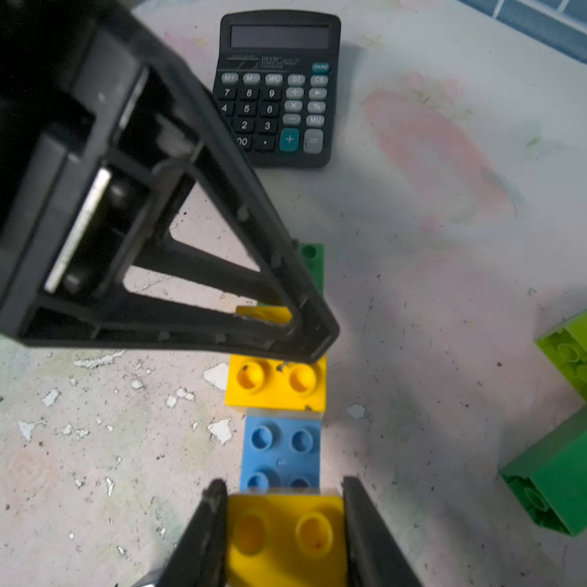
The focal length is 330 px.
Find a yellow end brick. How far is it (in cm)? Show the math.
Location: (287, 545)
Edges: (227, 540), (345, 540)
Size in the image = 345 - 227 = 118 px
Physical size ≈ 2.8 cm
Distance from the camera = focal length * physical size / size in the image = 330 * 2.8 / 118 = 7.8 cm
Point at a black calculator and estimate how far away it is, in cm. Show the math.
Location: (277, 62)
Edges: (214, 84), (335, 92)
Size in the image = sqrt((335 - 214)^2 + (92 - 84)^2) = 121 px
Physical size ≈ 12.0 cm
Distance from the camera = focal length * physical size / size in the image = 330 * 12.0 / 121 = 32.7 cm
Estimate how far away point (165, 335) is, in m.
0.093
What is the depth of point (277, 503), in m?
0.080
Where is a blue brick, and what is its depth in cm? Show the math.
Location: (280, 441)
Edges: (243, 453), (320, 458)
Size in the image = sqrt((320 - 243)^2 + (458 - 453)^2) = 77 px
Physical size ≈ 2.6 cm
Distance from the camera = focal length * physical size / size in the image = 330 * 2.6 / 77 = 11.1 cm
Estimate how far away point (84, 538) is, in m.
0.213
